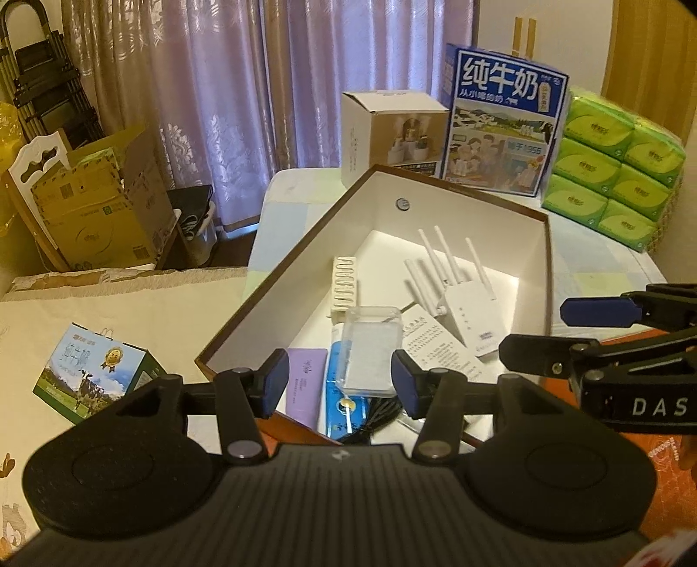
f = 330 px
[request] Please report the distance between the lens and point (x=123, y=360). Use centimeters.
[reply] roughly 49.8 centimetres
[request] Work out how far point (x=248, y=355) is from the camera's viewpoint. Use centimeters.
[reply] roughly 28.3 centimetres
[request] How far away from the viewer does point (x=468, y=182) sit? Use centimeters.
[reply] roughly 58.9 centimetres
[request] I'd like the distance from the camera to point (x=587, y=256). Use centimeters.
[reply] roughly 46.1 centimetres
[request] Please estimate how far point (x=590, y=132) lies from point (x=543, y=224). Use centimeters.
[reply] roughly 26.5 centimetres
